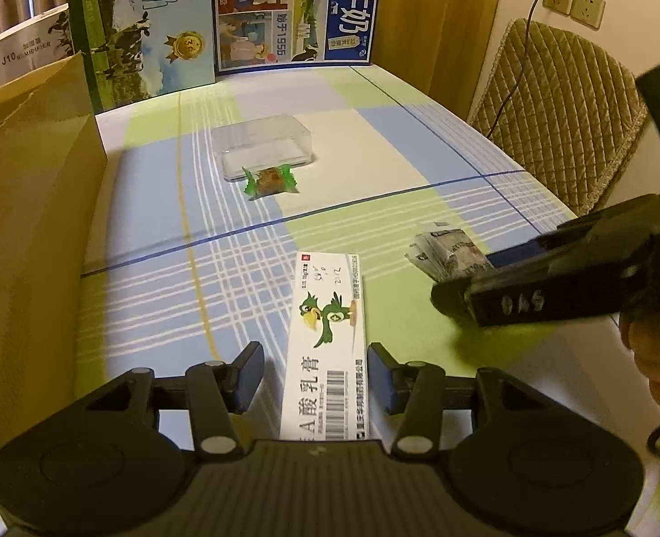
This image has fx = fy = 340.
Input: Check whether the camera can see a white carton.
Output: Yes
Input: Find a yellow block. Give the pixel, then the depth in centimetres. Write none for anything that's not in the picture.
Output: none
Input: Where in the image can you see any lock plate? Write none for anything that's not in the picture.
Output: none
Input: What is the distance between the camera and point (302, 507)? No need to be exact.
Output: About 4 cm
